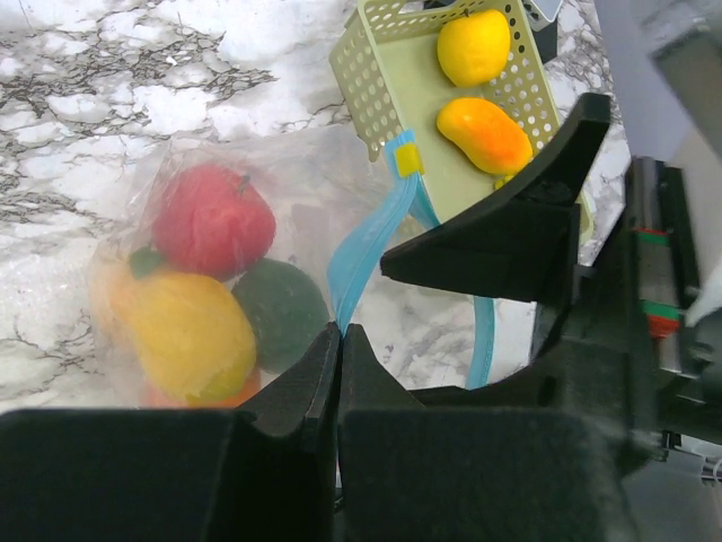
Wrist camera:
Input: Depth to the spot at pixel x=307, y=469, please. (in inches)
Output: about 2.1 inches
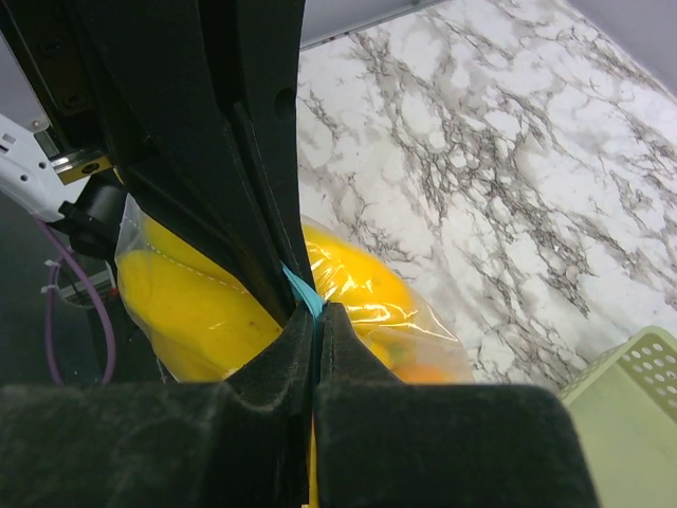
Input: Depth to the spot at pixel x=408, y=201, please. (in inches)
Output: about 21.7 inches
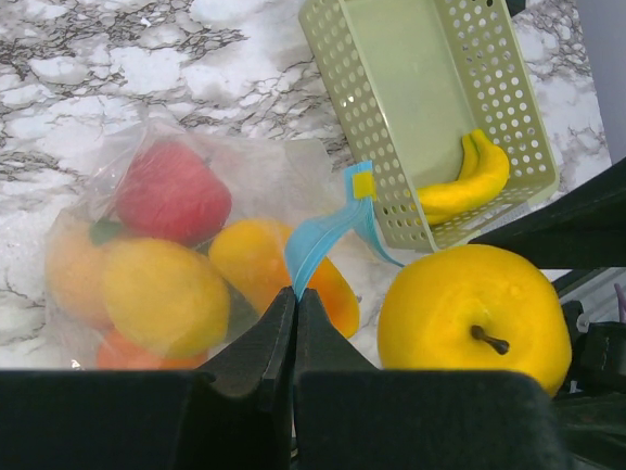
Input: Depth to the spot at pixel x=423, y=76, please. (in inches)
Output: about 19.9 inches
